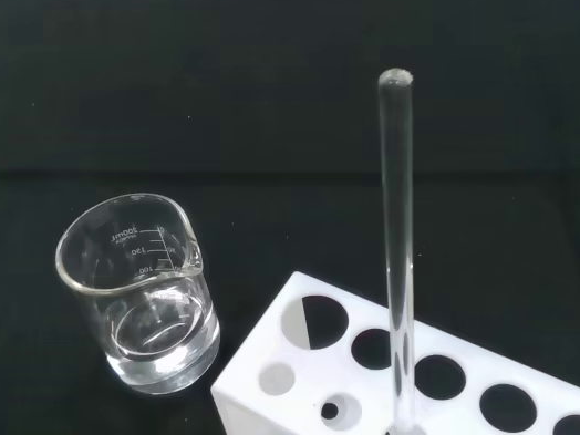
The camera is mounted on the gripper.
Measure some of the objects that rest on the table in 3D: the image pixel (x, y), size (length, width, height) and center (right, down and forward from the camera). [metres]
1. glass beaker: [133, 262], [0.065, 0.065, 0.097], [-0.078, 0.045, 0.377] m

